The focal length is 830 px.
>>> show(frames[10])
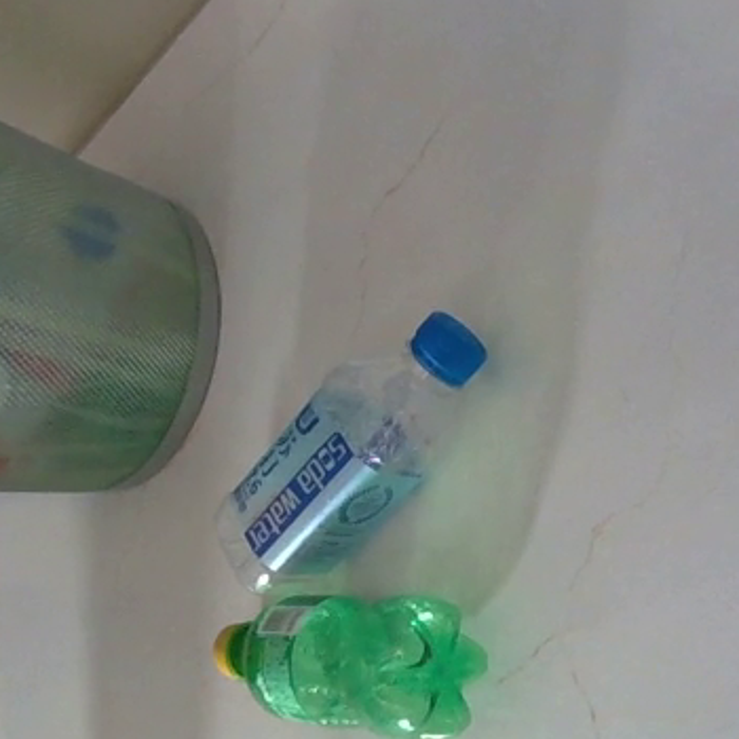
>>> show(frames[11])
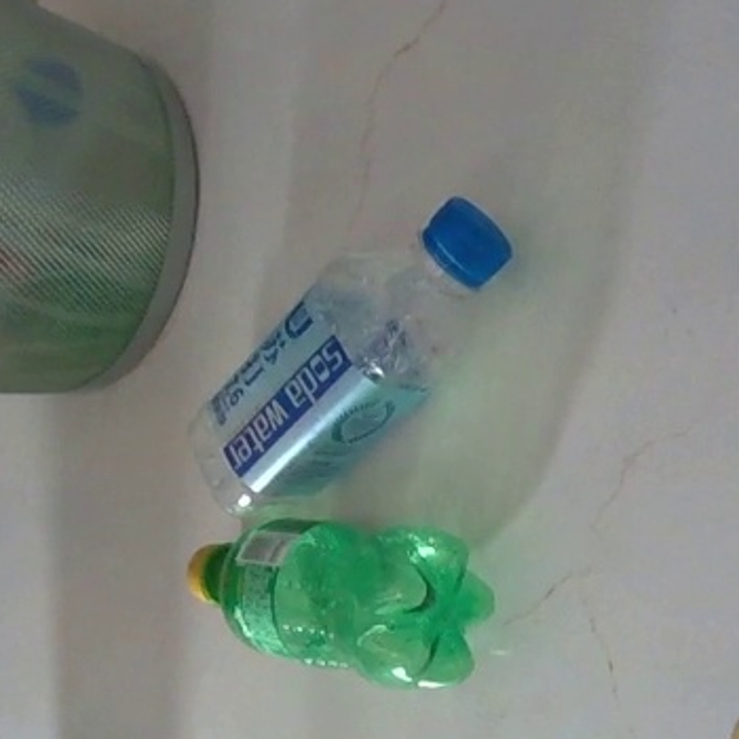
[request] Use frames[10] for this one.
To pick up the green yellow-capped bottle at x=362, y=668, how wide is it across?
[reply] The breadth of the green yellow-capped bottle at x=362, y=668 is about 5.6 cm.
